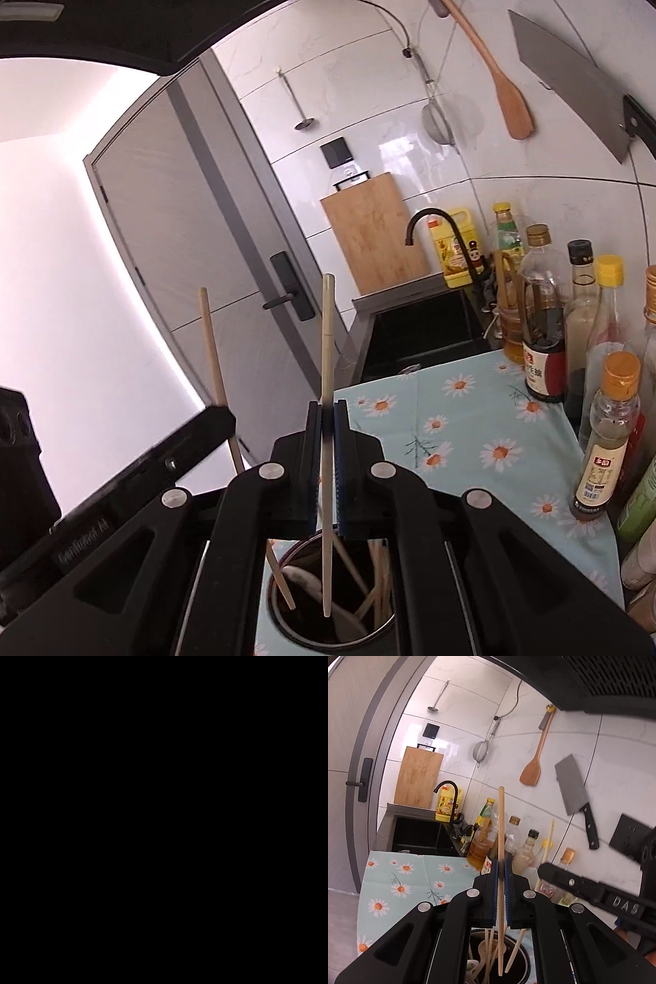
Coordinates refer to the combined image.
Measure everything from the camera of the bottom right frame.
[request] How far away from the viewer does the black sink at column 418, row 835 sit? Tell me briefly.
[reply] Estimated at 36.5 in.
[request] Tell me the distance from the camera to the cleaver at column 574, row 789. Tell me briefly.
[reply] Its depth is about 15.7 in.
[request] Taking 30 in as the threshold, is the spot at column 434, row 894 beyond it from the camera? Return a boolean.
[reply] False
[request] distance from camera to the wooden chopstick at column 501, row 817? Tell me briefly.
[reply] About 5.3 in.
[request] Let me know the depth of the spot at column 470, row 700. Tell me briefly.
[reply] Depth: 32.1 in.
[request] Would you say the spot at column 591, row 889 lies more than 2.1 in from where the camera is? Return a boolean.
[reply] True
